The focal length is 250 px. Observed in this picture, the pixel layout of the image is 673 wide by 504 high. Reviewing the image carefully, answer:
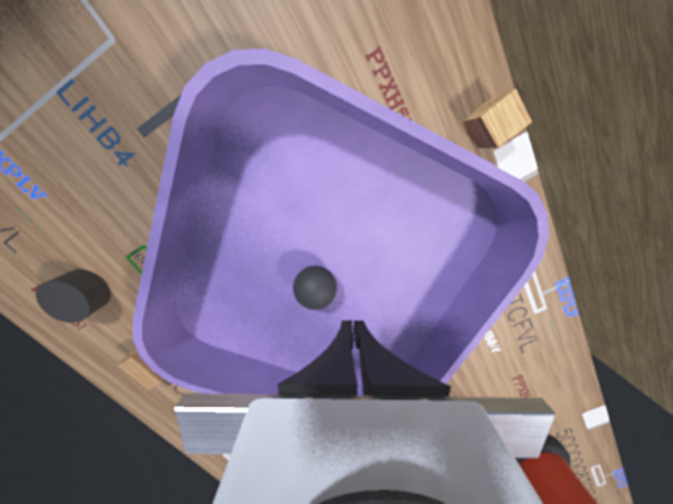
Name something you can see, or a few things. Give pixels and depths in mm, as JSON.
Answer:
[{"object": "cube", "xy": [497, 120], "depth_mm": 192}, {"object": "block", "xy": [139, 370], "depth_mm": 278}, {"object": "bin", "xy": [333, 208], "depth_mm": 238}, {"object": "cap", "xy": [72, 295], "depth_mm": 238}, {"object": "ball", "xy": [314, 288], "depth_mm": 222}]

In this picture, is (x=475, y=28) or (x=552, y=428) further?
(x=552, y=428)

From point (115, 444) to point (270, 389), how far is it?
235.8cm

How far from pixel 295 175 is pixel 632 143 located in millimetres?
585

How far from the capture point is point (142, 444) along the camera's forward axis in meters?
1.732

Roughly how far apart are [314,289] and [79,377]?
211.5 centimetres

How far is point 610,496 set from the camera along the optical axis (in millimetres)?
430

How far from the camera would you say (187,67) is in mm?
198

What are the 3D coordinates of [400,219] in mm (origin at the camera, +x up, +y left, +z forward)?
(31, -62, 244)

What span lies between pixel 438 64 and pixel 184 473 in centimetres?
271.1

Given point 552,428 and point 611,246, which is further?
point 611,246

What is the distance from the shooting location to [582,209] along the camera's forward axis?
0.592 meters

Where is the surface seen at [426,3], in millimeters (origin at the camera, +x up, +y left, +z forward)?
(186, -67, 188)

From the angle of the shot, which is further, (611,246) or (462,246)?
(611,246)

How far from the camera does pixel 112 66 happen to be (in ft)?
0.646

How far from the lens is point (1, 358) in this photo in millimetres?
1445

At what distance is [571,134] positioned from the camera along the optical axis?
521 mm

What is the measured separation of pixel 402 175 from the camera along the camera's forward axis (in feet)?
0.750
